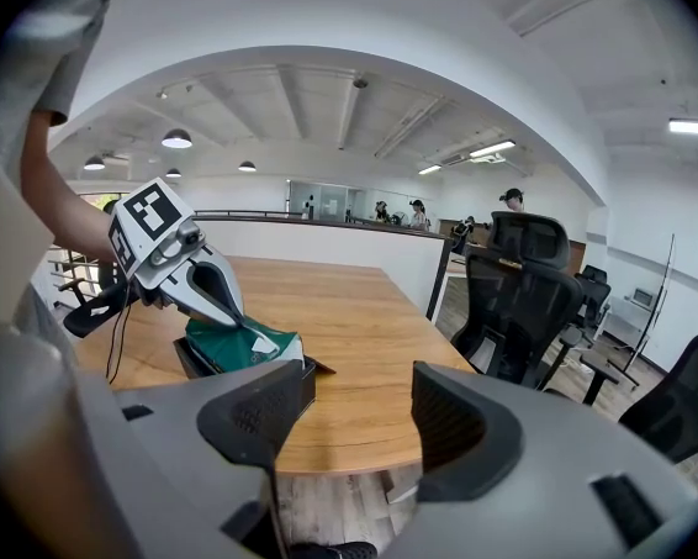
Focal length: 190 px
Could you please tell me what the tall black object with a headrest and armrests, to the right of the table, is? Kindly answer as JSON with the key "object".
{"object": "office chair"}
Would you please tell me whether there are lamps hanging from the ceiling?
Yes, there are.
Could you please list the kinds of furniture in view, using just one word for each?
Table, chair
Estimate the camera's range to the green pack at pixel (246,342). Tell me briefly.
Measured from the camera, the green pack at pixel (246,342) is 20.1 cm away.
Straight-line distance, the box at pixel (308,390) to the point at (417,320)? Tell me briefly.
Straight-line distance, the box at pixel (308,390) to the point at (417,320): 44.4 cm.
